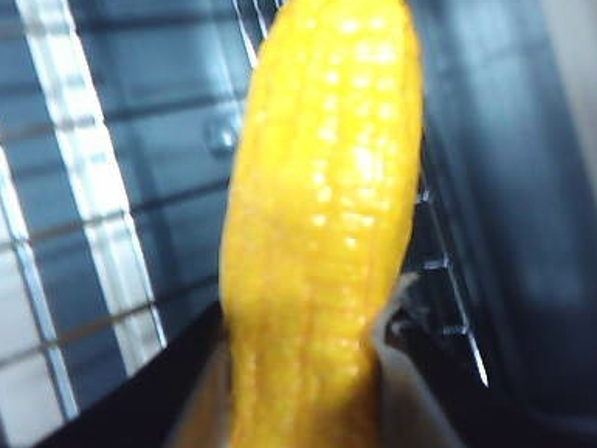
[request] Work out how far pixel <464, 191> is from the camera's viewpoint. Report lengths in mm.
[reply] 290 mm
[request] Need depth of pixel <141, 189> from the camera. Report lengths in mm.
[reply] 251 mm
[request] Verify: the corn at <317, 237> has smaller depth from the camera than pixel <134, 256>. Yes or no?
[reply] Yes
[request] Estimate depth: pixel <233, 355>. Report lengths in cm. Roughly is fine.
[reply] 12 cm
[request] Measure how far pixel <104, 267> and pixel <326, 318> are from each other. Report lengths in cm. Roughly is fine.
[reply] 14 cm
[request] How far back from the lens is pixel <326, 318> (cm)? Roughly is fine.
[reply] 12 cm
